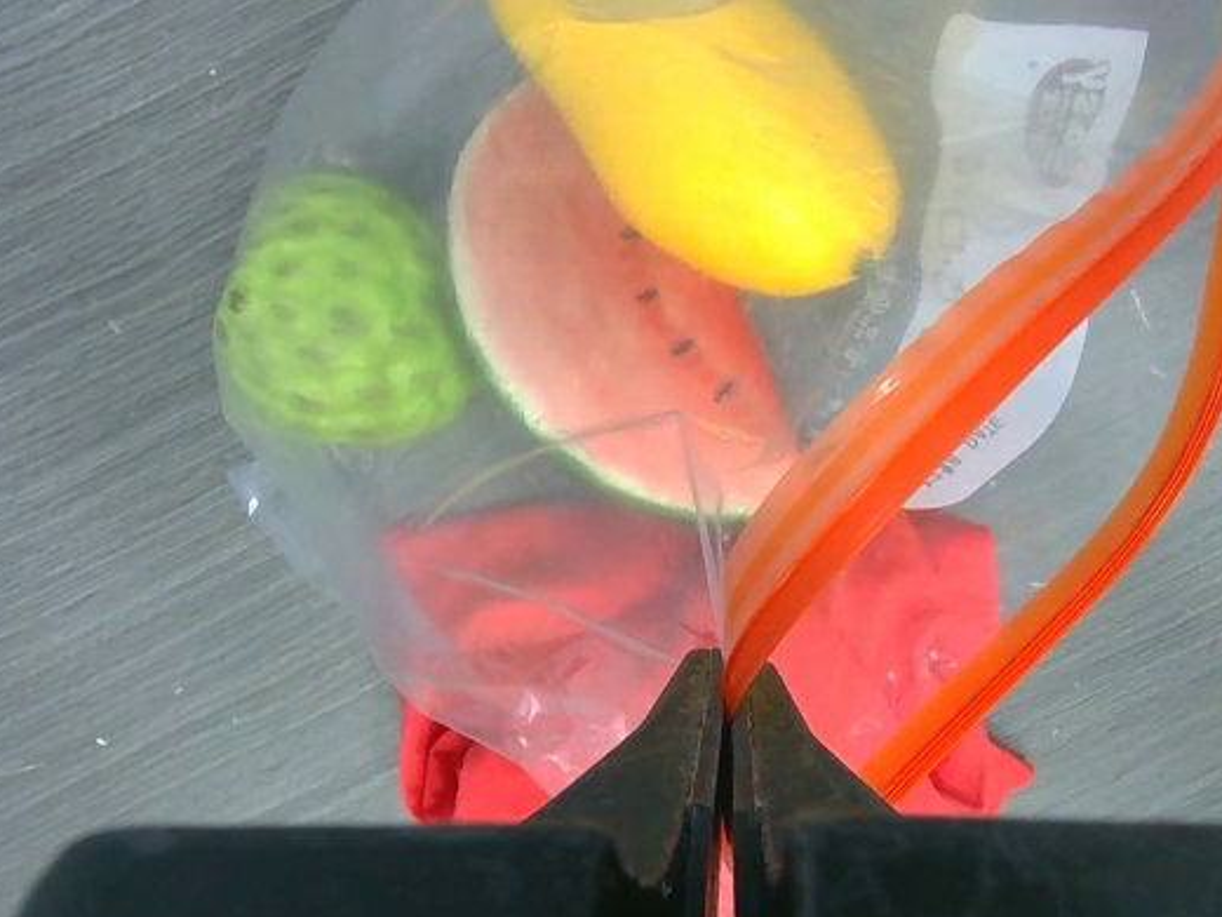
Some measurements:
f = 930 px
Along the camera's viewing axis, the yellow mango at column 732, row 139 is 8.6 in out.
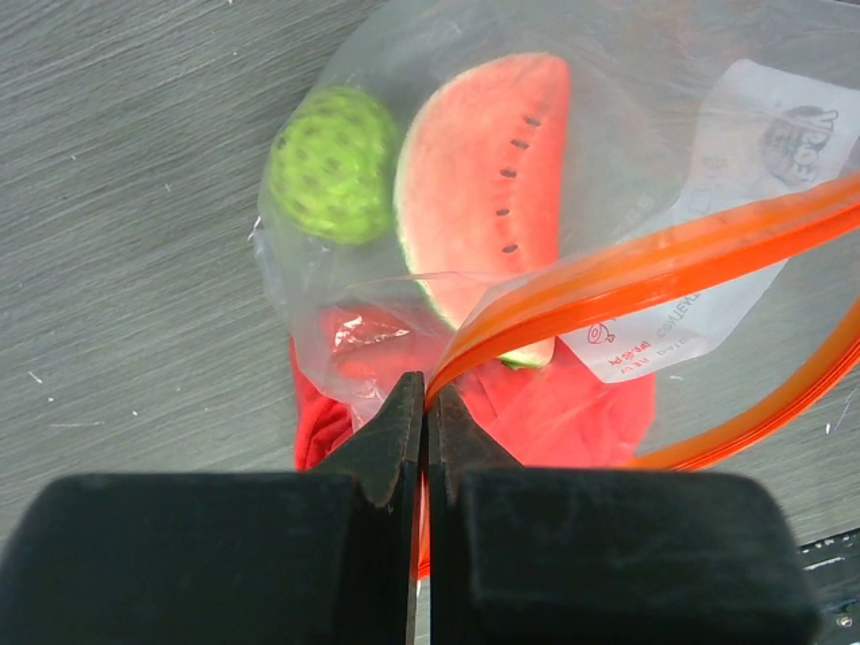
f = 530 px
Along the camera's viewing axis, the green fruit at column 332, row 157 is 9.9 in out.
